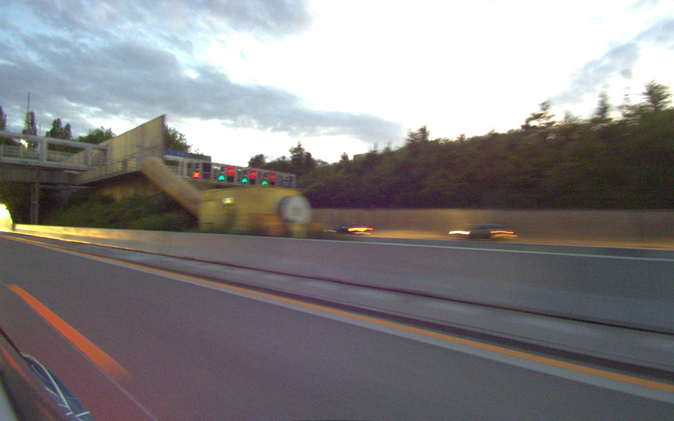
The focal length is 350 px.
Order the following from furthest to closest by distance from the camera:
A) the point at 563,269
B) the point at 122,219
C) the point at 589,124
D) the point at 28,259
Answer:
1. the point at 589,124
2. the point at 122,219
3. the point at 28,259
4. the point at 563,269

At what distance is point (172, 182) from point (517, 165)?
3157cm

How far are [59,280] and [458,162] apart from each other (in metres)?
40.5

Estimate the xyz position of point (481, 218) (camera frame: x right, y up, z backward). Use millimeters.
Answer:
(14211, -815, -33362)

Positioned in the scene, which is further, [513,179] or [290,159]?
[290,159]

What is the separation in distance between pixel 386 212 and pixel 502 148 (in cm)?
1708

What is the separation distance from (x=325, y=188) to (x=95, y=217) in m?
29.6

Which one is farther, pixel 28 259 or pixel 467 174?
pixel 467 174

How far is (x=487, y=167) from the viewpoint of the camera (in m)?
39.4

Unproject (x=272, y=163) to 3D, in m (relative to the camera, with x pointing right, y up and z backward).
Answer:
(-12.61, 9.41, -74.32)

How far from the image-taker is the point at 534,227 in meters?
30.3

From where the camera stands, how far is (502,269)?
5239 millimetres

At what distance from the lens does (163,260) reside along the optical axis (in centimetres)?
1132

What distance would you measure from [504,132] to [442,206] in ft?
44.3

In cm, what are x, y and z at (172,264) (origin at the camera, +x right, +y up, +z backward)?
(-473, -158, -1044)

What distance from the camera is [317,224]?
717 inches

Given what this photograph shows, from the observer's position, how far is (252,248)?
30.6ft

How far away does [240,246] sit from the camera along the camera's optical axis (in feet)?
31.9

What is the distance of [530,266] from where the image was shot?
5000mm

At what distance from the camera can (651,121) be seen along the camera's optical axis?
28386 mm

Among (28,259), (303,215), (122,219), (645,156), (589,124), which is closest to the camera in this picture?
(28,259)

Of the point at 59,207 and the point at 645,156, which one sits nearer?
the point at 645,156

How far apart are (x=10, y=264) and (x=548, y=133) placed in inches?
1920
